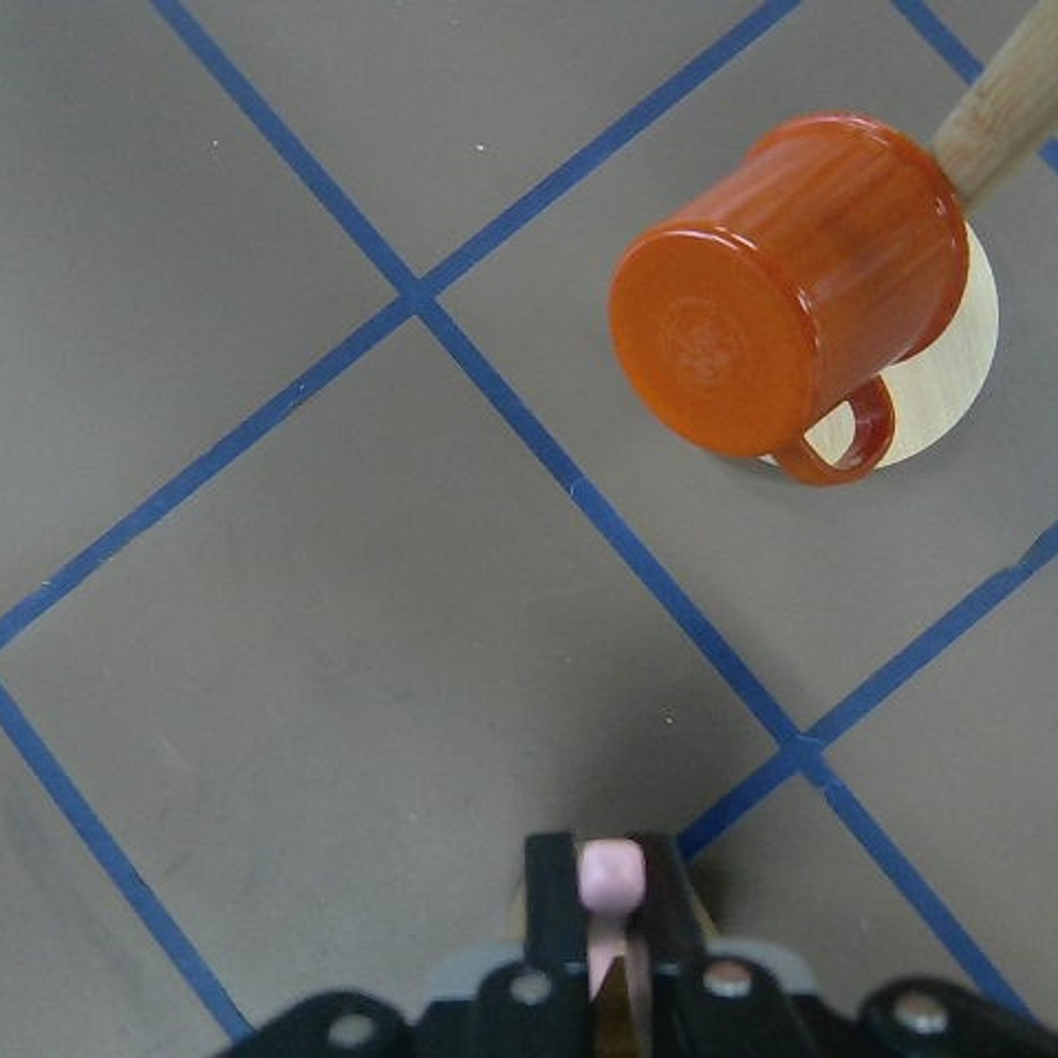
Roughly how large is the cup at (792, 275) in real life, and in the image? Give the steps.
Actual size ≈ 9.4 cm
Opposite edges: (708, 449), (868, 120)
Apparent size = √((868 - 708)² + (449 - 120)²) = 366 px
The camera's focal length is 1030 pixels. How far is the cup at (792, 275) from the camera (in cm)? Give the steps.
Distance from the camera = focal length × actual size / apparent size = 1030 × 9.4 / 366 = 26.5 cm
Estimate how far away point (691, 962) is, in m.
0.119
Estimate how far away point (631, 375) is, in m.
0.286
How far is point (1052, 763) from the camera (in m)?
0.393
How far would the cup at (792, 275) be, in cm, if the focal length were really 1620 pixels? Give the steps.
Distance from the camera = focal length × actual size / apparent size = 1620 × 9.4 / 366 = 41.6 cm
